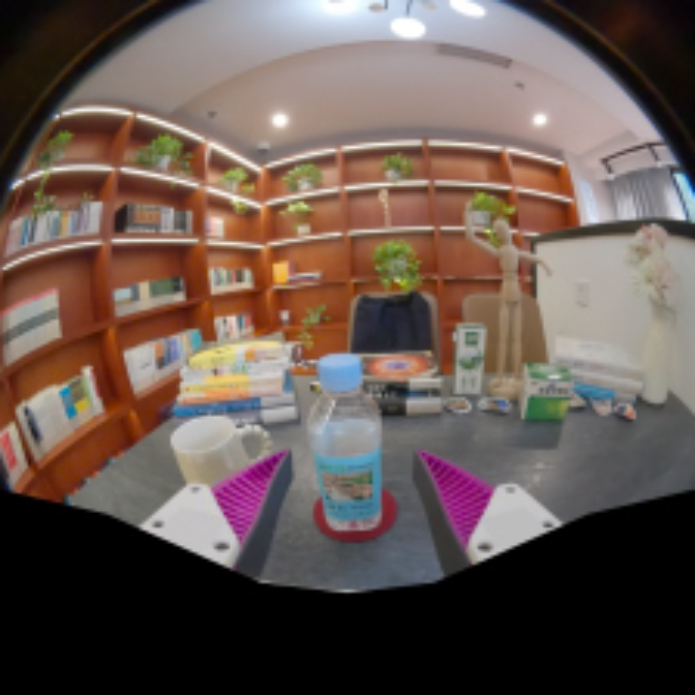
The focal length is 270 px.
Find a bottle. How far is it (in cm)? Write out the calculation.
Location: (349, 442)
Opposite edges: (311, 442), (380, 442)
Apparent size = 380 - 311 = 69 px
Real size: about 5.0 cm
Distance = focal length * real size / apparent size = 270 * 5.0 / 69 = 19.6 cm
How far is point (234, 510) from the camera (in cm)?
8.2
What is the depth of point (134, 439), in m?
1.05
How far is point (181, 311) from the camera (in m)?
1.65
